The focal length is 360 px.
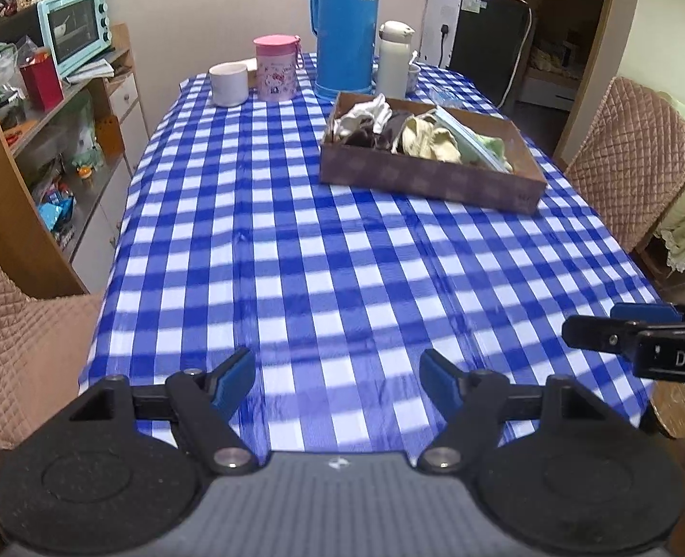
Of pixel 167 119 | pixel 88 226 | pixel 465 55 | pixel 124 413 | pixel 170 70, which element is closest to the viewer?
pixel 124 413

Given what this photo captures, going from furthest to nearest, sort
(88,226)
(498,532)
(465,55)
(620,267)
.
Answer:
(465,55), (88,226), (620,267), (498,532)

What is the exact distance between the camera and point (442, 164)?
0.46 meters

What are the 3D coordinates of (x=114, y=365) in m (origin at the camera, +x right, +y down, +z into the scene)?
(-0.234, 0.091, 0.308)

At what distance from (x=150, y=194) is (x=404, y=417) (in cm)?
46.5

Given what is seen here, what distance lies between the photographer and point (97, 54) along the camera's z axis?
0.91 metres

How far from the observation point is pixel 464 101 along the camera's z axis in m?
0.79

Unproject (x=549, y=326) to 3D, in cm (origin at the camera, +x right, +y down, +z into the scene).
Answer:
(24.8, 5.9, 37.8)

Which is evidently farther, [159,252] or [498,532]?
[159,252]

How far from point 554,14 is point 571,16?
0.867 feet

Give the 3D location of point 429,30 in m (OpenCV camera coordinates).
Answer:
(0.353, -0.987, 1.159)

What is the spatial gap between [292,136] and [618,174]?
40.91 inches

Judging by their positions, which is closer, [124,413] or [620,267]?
[124,413]

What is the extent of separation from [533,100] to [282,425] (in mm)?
3685

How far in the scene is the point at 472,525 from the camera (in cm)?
4.3

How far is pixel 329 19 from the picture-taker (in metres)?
0.58

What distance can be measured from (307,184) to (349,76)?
0.34 meters

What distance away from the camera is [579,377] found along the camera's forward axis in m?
0.33

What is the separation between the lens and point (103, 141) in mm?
1040

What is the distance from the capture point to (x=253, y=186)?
19.76 inches

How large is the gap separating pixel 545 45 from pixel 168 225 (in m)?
3.85

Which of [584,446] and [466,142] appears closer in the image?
[584,446]

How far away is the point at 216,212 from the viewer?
463mm
